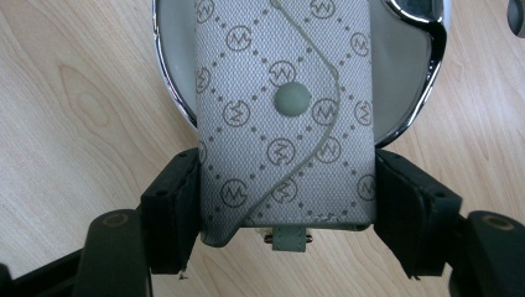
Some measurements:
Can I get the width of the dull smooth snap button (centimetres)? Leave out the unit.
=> 1.1
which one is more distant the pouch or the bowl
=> bowl
